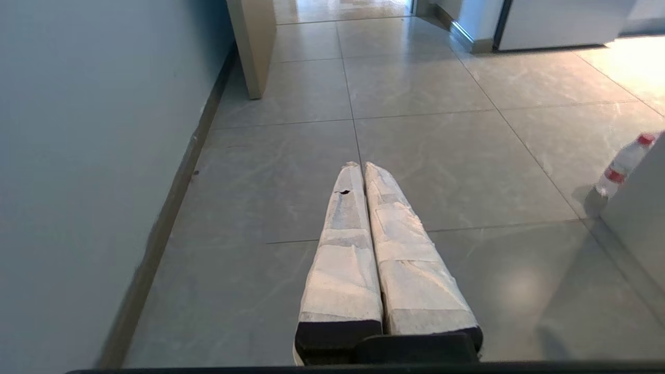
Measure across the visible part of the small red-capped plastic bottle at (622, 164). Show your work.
Real span ≈ 20.9 cm
Opposite edges: (600, 193), (648, 133)
Span in pixels = sqrt((648 - 600)^2 + (193 - 133)^2) = 77 px
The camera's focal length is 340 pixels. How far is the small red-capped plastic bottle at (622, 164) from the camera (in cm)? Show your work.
Depth = focal length * real span / span in pixels = 340 * 20.9 / 77 = 92.3 cm
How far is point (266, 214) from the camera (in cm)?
104.4
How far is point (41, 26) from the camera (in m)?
0.59
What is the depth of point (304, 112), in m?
1.47
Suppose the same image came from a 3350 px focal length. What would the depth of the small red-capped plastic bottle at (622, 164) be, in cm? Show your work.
Depth = focal length * real span / span in pixels = 3350 * 20.9 / 77 = 909.3 cm
